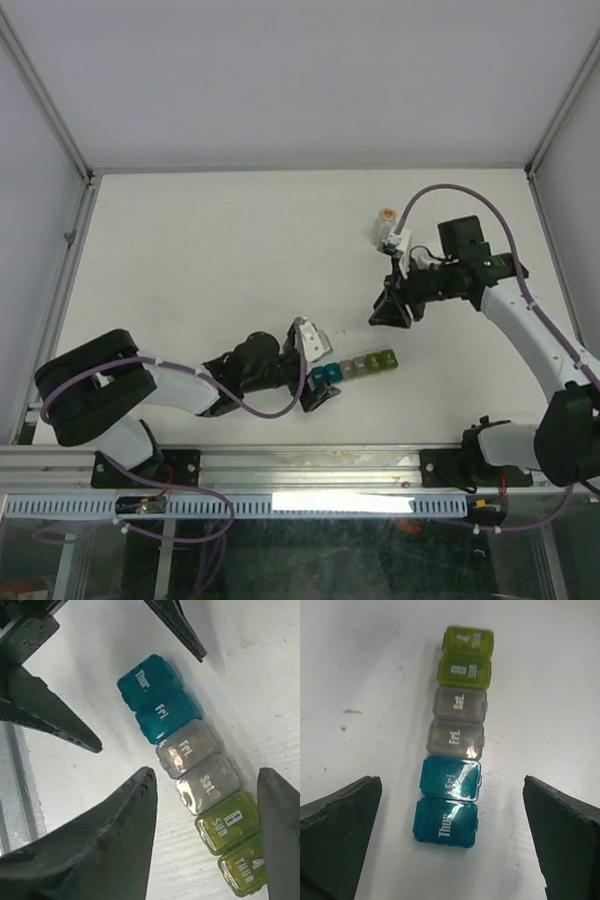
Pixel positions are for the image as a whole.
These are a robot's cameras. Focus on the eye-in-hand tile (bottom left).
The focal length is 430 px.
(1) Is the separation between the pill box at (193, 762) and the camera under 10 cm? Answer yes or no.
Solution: no
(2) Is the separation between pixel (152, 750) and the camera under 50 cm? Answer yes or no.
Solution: yes
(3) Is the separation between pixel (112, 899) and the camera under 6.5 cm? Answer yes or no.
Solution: no
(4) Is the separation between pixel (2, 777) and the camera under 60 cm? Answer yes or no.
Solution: yes
